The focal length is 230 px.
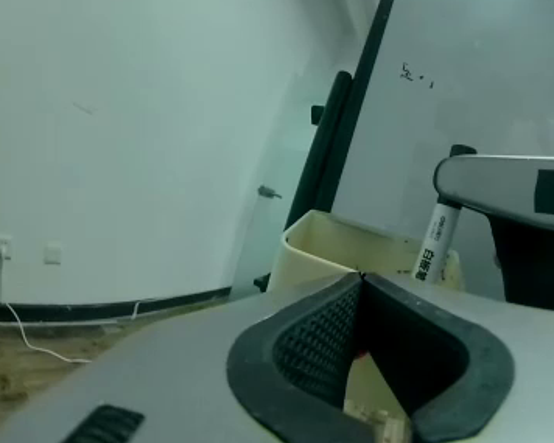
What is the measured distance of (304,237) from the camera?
0.614ft

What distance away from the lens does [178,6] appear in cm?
100.0

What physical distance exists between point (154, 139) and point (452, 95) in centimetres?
146.2

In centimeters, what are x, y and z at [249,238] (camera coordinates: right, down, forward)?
(-24.6, 15.5, 225.5)

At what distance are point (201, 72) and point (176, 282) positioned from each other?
4.642 ft

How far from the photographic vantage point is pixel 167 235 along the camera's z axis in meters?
1.60

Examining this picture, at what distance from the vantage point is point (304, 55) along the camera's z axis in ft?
6.47

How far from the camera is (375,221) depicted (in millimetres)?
220

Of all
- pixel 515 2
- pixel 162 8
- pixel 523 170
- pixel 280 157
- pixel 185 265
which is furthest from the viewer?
pixel 280 157

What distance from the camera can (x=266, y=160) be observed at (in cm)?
212.8

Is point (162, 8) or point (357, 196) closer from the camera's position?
point (357, 196)

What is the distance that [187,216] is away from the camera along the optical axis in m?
1.68

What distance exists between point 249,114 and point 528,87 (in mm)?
1857

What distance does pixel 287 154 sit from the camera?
2.27m

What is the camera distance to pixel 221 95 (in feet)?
4.96

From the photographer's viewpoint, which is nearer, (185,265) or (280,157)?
(185,265)

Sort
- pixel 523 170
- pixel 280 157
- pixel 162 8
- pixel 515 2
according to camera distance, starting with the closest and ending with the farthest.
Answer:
pixel 523 170 → pixel 515 2 → pixel 162 8 → pixel 280 157

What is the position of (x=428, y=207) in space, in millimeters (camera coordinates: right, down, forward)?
(145, -8, 197)

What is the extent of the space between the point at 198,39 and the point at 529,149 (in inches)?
64.98

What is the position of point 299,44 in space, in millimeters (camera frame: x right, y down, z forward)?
(109, -1672, 1861)

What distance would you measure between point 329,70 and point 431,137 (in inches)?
109.60

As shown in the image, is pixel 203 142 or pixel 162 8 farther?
pixel 203 142

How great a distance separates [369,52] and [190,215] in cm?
164.4
